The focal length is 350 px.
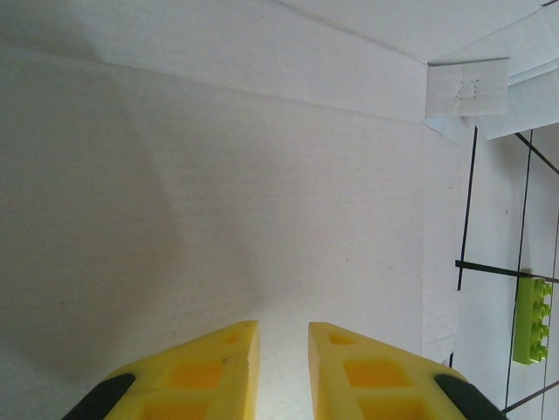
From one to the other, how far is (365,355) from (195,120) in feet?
0.23

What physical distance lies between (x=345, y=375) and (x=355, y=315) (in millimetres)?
78

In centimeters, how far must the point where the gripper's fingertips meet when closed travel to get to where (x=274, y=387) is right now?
3.1

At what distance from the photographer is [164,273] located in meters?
0.09

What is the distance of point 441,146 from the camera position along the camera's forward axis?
7.04 inches

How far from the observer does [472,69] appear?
161 mm

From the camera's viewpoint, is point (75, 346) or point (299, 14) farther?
point (299, 14)

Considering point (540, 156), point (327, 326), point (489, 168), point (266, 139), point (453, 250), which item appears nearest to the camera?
point (327, 326)

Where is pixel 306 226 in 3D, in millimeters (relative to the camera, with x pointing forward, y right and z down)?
(120, 10, 5)

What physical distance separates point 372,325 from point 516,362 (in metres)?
0.20

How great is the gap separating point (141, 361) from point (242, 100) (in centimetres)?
7.3

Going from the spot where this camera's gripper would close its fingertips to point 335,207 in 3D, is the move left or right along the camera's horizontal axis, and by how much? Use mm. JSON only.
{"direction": "right", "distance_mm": 20}

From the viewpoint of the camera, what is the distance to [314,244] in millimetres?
123

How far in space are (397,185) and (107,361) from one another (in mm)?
128

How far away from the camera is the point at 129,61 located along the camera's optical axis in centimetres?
8.2

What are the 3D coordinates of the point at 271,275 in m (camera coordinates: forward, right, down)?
(0.111, -0.002, 0.020)

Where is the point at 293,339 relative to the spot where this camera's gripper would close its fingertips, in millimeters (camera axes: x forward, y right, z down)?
(25, 4, 9)

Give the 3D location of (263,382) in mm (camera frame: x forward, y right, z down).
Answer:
(111, -5, 55)

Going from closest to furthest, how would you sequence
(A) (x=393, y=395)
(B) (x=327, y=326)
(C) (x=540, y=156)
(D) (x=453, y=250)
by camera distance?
(A) (x=393, y=395) → (B) (x=327, y=326) → (D) (x=453, y=250) → (C) (x=540, y=156)

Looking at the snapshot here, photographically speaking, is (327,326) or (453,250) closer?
(327,326)

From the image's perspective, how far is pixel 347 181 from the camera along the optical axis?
133 millimetres

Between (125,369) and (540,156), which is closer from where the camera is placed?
(125,369)

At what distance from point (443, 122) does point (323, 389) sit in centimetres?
16.0

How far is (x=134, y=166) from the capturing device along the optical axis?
0.275ft

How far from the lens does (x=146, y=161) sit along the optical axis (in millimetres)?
86

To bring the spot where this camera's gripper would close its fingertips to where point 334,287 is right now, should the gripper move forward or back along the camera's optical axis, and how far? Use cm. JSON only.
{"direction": "forward", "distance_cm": 3.7}

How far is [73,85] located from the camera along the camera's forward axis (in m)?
0.07
